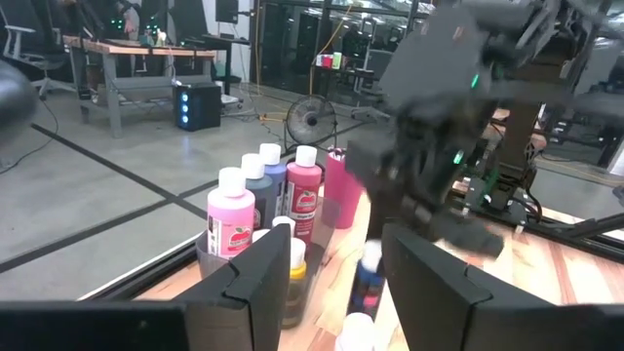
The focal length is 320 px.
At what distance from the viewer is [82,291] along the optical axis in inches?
54.32

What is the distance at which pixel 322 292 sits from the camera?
417 millimetres

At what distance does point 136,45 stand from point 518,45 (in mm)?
3526

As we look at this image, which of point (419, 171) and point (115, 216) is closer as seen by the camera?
point (419, 171)

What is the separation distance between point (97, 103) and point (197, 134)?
1003 mm

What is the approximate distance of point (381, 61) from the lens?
13.086 feet

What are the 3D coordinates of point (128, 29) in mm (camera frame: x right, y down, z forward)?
(-1852, -1485, 3118)

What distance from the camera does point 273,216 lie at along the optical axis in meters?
0.423

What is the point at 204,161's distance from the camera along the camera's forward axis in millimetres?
2858

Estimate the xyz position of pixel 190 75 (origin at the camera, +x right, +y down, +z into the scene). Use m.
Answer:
(-1.401, -1.171, 3.572)

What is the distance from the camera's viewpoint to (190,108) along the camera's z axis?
3.380 metres

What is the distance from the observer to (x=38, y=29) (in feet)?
11.520

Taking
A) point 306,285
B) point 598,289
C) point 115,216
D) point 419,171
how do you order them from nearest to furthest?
point 419,171
point 306,285
point 598,289
point 115,216

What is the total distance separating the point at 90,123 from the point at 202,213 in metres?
2.207

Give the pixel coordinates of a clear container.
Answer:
(326, 210)

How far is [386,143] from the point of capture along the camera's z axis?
0.257 metres

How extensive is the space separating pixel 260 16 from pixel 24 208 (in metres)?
3.968

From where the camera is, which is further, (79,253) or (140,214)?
(140,214)
